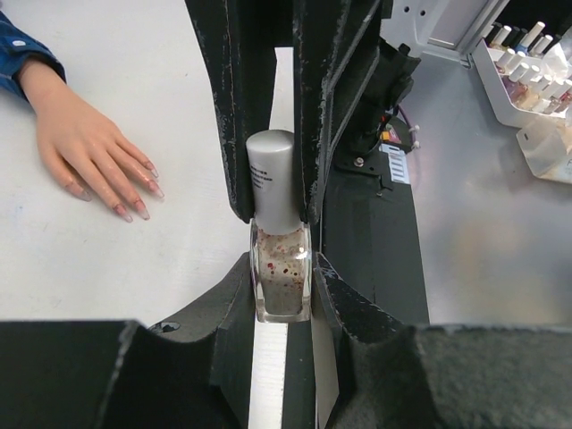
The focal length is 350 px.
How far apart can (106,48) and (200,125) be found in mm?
195

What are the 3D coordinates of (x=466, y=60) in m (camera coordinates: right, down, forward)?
(0.375, -0.334, 0.726)

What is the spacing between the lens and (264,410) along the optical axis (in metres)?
0.329

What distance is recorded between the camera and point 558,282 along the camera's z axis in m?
0.484

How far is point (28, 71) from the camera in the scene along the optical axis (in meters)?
0.406

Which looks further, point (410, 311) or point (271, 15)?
point (410, 311)

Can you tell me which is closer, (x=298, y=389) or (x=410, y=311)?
(x=298, y=389)

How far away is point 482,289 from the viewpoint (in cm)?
45.1

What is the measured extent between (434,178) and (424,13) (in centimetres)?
23.3

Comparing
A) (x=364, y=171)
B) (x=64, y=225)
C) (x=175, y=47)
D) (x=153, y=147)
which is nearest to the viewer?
(x=64, y=225)

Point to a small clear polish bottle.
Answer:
[282,276]

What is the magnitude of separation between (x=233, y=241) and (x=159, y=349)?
370 millimetres

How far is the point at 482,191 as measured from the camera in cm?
54.1

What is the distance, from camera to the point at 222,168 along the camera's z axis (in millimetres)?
455

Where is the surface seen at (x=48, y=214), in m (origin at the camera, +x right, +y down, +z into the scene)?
(-0.256, -0.005, 0.372)

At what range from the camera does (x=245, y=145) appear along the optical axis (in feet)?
0.342

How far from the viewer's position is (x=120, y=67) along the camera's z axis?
502mm

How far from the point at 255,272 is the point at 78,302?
0.296m
